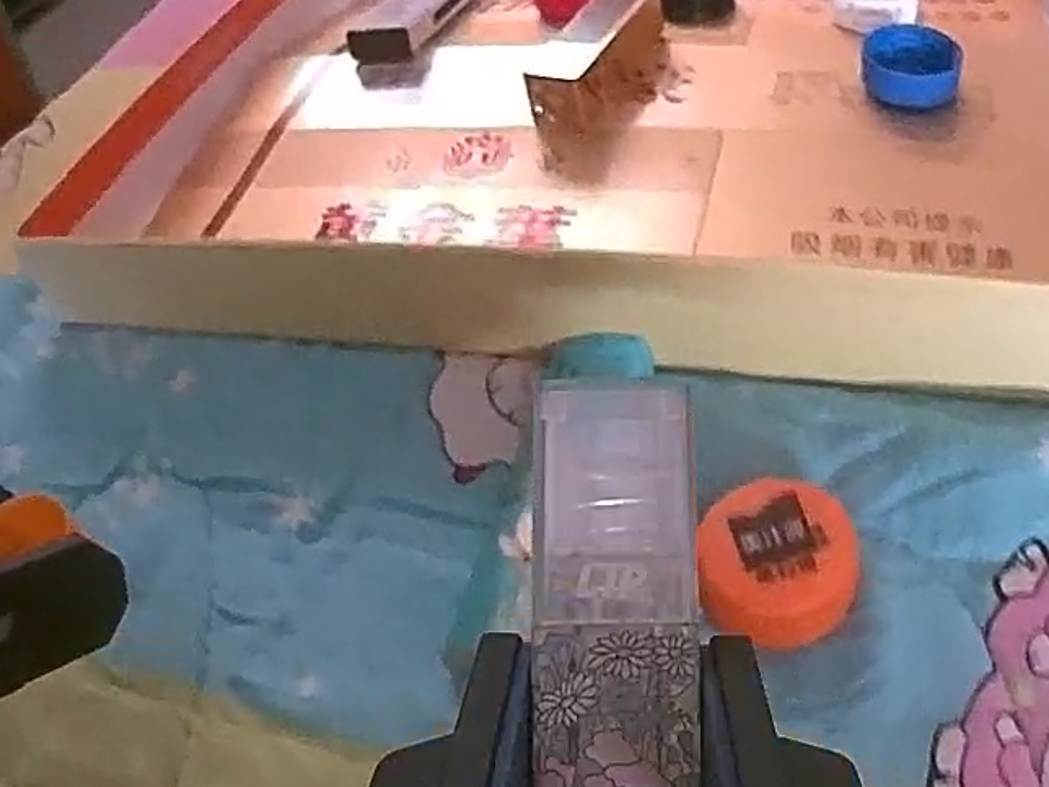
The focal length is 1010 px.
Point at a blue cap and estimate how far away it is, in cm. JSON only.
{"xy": [908, 64], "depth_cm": 28.6}
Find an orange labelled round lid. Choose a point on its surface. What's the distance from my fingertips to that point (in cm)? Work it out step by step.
Where the fingertips would meet: at (631, 681), depth ≈ 12.9 cm
Orange labelled round lid: at (772, 549), depth ≈ 17.6 cm
Forward = object depth − fingertip depth = 17.6 − 12.9 = 4.7 cm
Right of the fingertips ≈ 2.5 cm
Down from the fingertips ≈ -1.1 cm
Total distance = √(forward² + right² + down²) = √(4.7² + 2.5² + (-1.1)²) = 5.4 cm
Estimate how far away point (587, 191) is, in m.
0.271
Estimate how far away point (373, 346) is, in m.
0.245
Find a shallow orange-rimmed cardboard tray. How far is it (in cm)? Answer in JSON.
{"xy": [754, 225], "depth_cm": 25.4}
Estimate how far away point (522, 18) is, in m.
0.348
